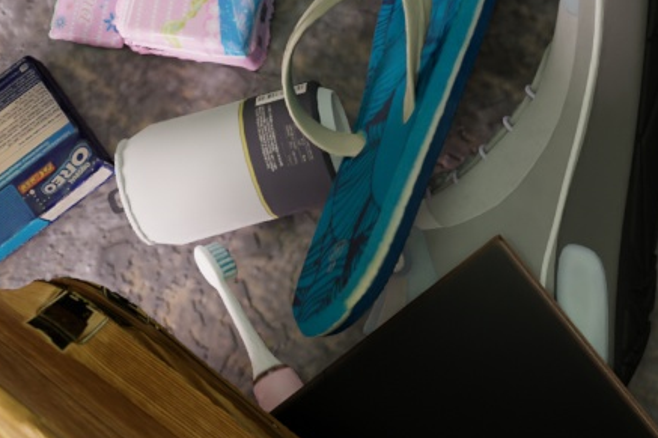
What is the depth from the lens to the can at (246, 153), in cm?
72.3
